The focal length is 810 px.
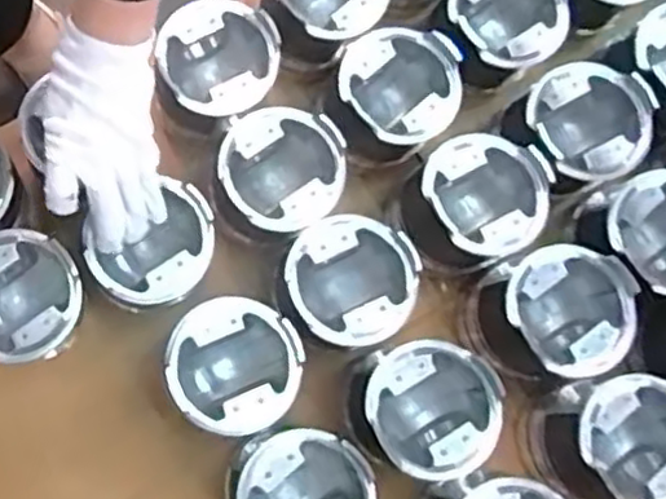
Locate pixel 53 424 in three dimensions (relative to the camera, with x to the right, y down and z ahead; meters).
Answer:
(-0.236, 0.148, 0.657)

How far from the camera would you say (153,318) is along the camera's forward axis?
67.2 cm

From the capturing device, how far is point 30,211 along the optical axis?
26.28 inches

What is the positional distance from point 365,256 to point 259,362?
0.399 feet

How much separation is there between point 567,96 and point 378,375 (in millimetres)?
283

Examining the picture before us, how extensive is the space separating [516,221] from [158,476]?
35.3 centimetres

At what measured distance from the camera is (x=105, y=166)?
0.542 meters

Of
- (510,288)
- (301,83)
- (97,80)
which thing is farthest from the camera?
(301,83)

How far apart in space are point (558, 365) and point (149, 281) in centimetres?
31.6

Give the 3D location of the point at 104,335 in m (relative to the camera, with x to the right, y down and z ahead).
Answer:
(-0.196, 0.074, 0.668)

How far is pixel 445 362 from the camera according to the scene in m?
0.677

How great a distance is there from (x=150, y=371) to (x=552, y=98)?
401 millimetres

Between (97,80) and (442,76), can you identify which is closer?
(97,80)

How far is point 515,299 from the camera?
0.662 metres

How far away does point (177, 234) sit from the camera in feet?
2.108

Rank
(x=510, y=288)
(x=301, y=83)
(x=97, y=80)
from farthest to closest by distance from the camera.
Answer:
(x=301, y=83) > (x=510, y=288) > (x=97, y=80)

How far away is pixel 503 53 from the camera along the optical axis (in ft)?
2.325

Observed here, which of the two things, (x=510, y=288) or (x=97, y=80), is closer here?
(x=97, y=80)

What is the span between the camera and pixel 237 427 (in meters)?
0.608

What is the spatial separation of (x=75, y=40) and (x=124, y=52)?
0.034 m

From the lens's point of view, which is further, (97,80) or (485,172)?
(485,172)

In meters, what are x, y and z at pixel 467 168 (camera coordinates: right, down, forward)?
(0.102, -0.067, 0.695)

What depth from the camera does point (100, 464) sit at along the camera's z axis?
0.662m
